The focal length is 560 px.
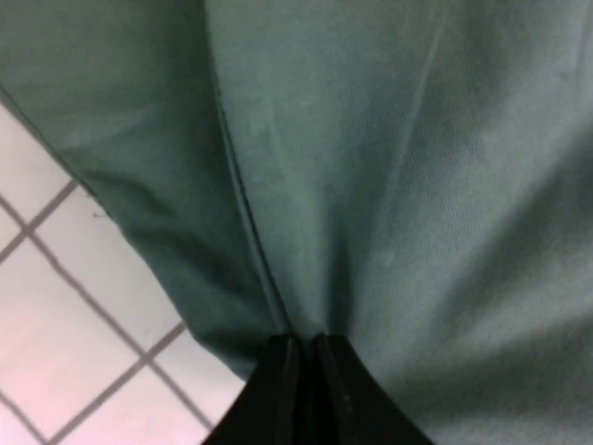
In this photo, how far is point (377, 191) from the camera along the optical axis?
0.429 feet

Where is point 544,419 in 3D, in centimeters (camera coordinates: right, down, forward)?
(6.0, 4.8, 13.7)

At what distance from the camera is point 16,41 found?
14.4 centimetres

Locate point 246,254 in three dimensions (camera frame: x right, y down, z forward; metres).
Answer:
(-0.012, 0.008, 0.134)

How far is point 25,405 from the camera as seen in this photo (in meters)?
0.16

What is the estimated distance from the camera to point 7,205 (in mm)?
155

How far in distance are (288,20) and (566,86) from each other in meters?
0.07

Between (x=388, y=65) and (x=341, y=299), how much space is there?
56 millimetres

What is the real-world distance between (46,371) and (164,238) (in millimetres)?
58

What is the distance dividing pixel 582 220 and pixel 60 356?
14.2 cm

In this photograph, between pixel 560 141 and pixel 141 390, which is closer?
pixel 560 141

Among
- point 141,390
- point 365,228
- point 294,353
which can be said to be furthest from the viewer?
point 141,390

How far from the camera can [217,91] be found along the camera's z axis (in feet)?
0.44

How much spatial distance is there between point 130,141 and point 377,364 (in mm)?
82

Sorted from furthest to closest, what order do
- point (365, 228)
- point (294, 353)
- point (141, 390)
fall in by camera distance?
point (141, 390)
point (365, 228)
point (294, 353)

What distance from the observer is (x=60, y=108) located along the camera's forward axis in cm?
14.2

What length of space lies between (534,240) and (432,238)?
25 millimetres

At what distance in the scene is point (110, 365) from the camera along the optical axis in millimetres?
157

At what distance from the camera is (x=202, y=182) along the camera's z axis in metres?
0.14

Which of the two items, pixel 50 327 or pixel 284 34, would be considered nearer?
pixel 284 34

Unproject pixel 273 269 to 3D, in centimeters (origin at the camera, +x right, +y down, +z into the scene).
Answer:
(-0.5, 1.1, 12.5)

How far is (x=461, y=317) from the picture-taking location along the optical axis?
13.2 centimetres
